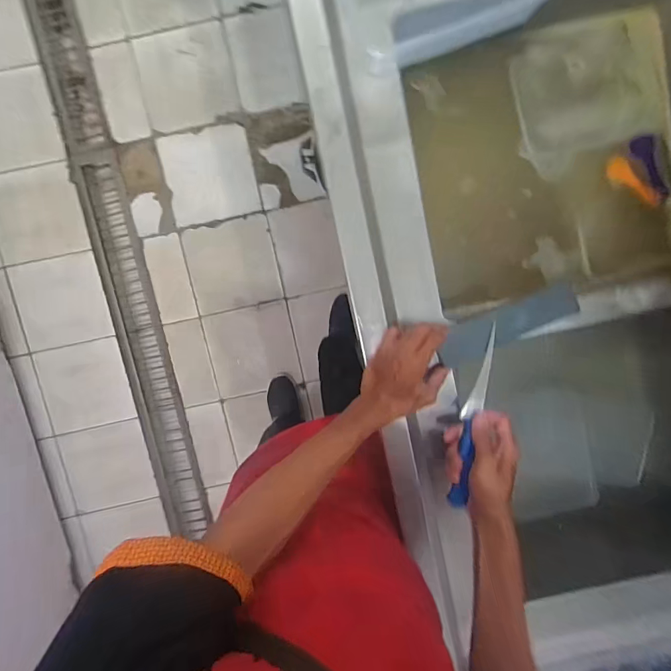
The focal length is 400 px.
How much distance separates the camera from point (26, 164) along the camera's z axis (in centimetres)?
135.4

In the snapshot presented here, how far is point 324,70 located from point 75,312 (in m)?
1.306

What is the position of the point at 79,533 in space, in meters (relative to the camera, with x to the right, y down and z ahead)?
(-0.908, 0.702, 1.429)

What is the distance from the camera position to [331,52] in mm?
507

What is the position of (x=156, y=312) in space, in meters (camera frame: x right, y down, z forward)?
(-0.623, -0.080, 1.401)

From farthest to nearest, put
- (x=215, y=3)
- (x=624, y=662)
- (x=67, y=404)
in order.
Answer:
(x=67, y=404) → (x=215, y=3) → (x=624, y=662)

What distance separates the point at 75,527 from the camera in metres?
1.429

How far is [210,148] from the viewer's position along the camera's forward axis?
1337 mm

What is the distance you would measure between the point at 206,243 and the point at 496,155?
991 mm

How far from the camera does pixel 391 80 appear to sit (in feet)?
1.721

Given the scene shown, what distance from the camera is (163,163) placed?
1328 millimetres

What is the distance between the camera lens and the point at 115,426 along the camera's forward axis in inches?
57.24

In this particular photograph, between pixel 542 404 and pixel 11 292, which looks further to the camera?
pixel 11 292

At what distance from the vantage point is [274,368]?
141.0cm

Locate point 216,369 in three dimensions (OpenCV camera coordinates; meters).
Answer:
(-0.421, 0.121, 1.425)

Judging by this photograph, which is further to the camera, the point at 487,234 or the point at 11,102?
the point at 11,102

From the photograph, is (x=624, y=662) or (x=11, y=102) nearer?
(x=624, y=662)

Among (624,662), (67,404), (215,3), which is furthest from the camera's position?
(67,404)

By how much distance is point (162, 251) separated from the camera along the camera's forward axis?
136.3 cm

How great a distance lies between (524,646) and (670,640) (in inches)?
14.01

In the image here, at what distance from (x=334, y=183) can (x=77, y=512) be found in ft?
5.022

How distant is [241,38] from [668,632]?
5.750 feet

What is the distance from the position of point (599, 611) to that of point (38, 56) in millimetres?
2064
